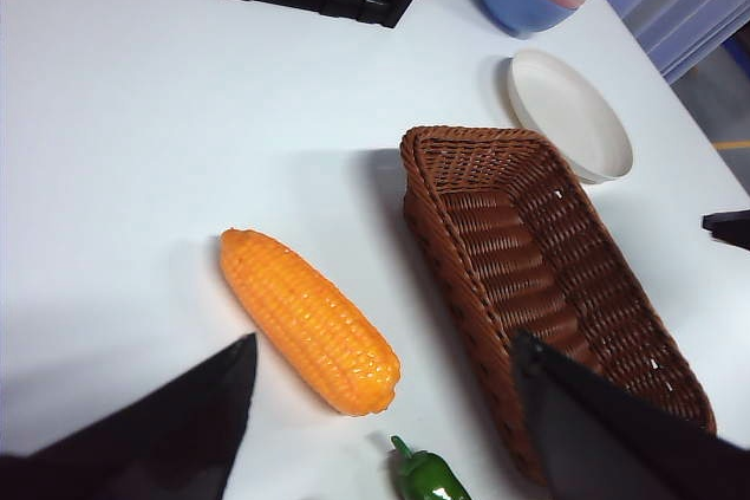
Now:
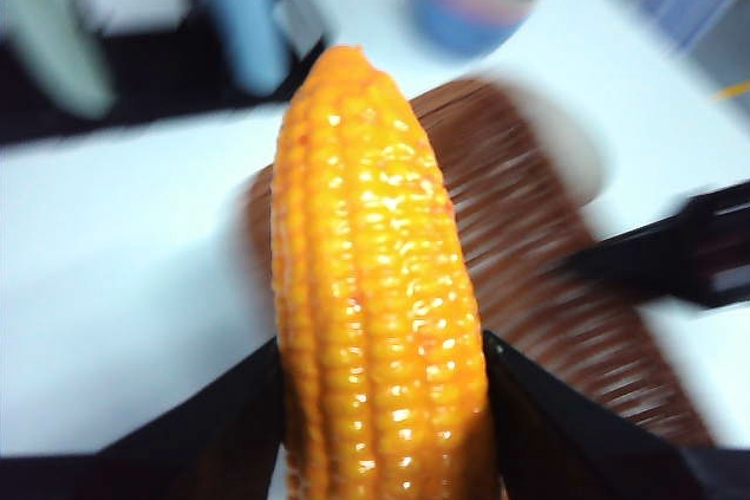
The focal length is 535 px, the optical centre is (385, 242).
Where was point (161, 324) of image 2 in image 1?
[273, 178]
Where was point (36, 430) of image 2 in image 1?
[164, 238]
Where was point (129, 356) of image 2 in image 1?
[246, 197]
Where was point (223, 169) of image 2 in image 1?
[323, 61]
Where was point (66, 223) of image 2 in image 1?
[187, 65]
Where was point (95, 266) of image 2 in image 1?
[214, 110]
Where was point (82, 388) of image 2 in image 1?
[205, 213]
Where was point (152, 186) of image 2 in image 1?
[263, 56]
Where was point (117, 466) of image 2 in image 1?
on the gripper
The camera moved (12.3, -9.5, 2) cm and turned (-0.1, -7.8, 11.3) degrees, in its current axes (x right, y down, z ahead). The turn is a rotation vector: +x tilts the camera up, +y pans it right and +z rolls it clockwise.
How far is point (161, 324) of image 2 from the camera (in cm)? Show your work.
Same point in image 1: (273, 178)
Lens distortion: small
Without the rotation = (273, 178) rotated by (0.1, 7.8, -11.3) degrees = (337, 194)
Shift in x = 337 - 161 = 176 px
Pixels from centre = 337 - 385 = -48 px
Depth = (focal length * move right - pixels from centre * move ahead) / shift = (535 * 12.3 - (-48) * 2) / 176 = (6580.5 - (-96)) / 176 = 6676.5 / 176 = 37.9 cm
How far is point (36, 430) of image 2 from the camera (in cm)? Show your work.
Same point in image 1: (164, 238)
Lens distortion: small
Without the rotation = (164, 238) rotated by (0.1, 7.8, -11.3) degrees = (248, 272)
Shift in x = 248 - 36 = 212 px
Pixels from centre = 248 - 385 = -137 px
Depth = (focal length * move right - pixels from centre * move ahead) / shift = (535 * 12.3 - (-137) * 2) / 212 = (6580.5 - (-274)) / 212 = 6854.5 / 212 = 32.3 cm
